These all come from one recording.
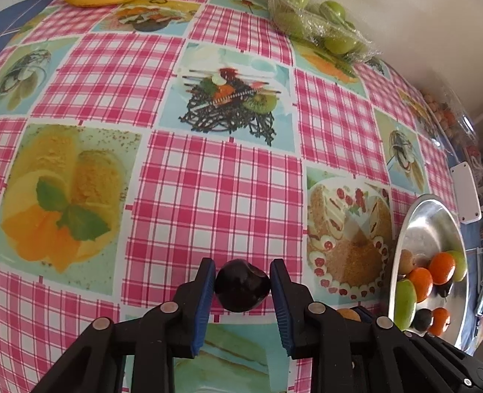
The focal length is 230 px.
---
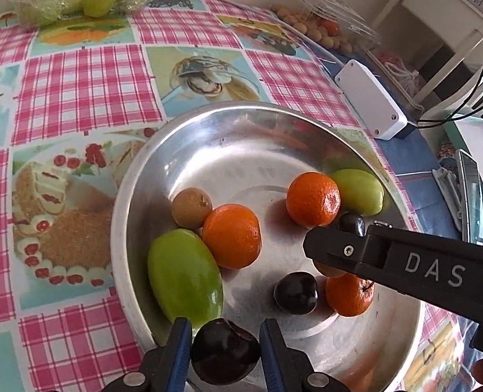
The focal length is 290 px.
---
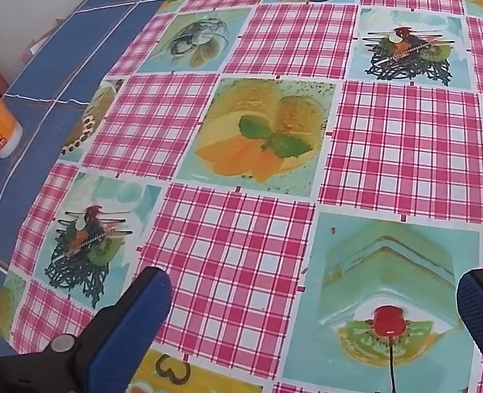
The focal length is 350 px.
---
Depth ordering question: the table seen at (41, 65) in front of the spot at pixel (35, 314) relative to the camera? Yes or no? no
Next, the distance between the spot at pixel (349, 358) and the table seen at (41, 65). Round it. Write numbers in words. twenty-four inches
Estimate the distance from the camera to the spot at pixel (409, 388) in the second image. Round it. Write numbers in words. seven inches
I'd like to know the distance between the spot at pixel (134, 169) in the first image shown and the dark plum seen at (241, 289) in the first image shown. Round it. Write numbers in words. four inches
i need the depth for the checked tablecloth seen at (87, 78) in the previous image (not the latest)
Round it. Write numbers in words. eight inches
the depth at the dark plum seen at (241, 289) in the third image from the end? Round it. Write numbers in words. four inches
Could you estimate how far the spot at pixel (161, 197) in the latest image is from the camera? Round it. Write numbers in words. eleven inches
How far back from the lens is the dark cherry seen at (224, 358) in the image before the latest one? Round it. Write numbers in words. four inches
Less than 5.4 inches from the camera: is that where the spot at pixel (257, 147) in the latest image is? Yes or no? no
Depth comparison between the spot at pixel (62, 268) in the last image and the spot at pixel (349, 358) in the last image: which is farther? the spot at pixel (62, 268) in the last image
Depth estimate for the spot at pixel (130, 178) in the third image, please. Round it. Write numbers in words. twelve inches
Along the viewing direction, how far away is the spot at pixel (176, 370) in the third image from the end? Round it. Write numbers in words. four inches
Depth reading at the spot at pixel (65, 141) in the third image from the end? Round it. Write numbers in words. five inches
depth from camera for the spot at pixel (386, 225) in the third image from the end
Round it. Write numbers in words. eight inches
